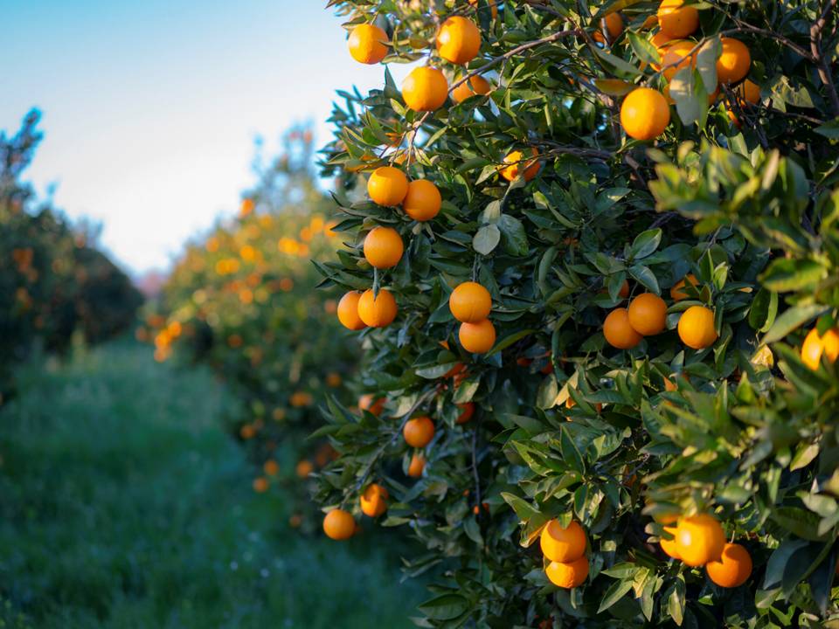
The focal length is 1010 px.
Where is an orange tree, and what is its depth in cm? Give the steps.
Position in the image: (262, 310)
Opposite edges: (262, 488), (291, 132)
Span in the image = √((291 - 262)² + (488 - 132)²) = 357 px
Physical span ≈ 172.9 cm
Distance from the camera = focal length × physical span / span in the image = 1010 × 172.9 / 357 = 489.2 cm
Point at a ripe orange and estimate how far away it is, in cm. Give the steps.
Position in the image: (644, 114)
Opposite edges: (643, 139), (646, 87)
Span in the image = √((646 - 643)² + (139 - 87)²) = 52 px
Physical span ≈ 7.8 cm
Distance from the camera = focal length × physical span / span in the image = 1010 × 7.8 / 52 = 151.5 cm
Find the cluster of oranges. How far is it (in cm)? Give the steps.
Position in the image: (655, 320)
Opposite edges: (603, 322), (713, 318)
Span in the image = √((713 - 603)² + (322 - 318)²) = 110 px
Physical span ≈ 18.1 cm
Distance from the camera = focal length × physical span / span in the image = 1010 × 18.1 / 110 = 166.2 cm
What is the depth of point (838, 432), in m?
1.313
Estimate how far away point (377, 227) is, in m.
1.698
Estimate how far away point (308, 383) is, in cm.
414.6
